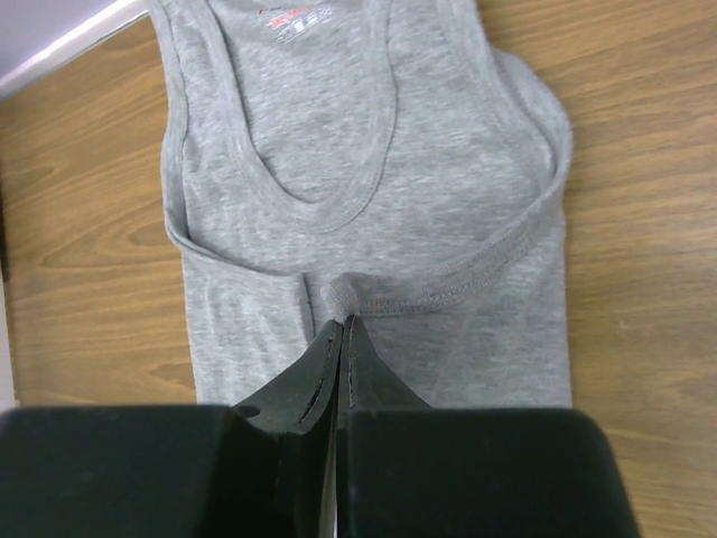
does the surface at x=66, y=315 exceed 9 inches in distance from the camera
yes
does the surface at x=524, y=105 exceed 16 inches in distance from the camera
no
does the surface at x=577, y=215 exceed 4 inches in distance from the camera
yes
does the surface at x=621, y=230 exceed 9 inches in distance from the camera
no
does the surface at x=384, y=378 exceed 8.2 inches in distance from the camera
no
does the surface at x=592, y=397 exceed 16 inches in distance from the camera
no
